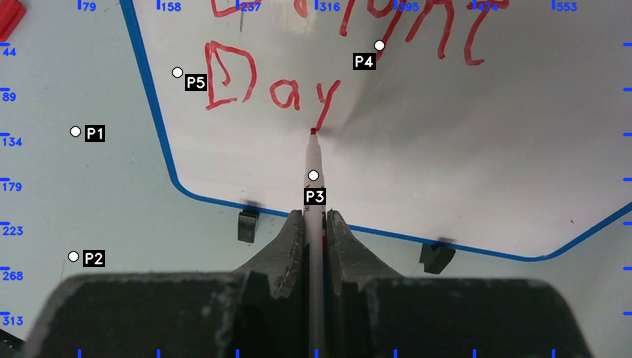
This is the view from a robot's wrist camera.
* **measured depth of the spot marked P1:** 10.0 inches
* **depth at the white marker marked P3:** 6.0 inches
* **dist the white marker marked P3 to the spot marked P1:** 8.7 inches
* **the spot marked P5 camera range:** 6.3 inches
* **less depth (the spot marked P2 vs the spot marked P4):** the spot marked P4
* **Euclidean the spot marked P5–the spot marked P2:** 7.7 inches
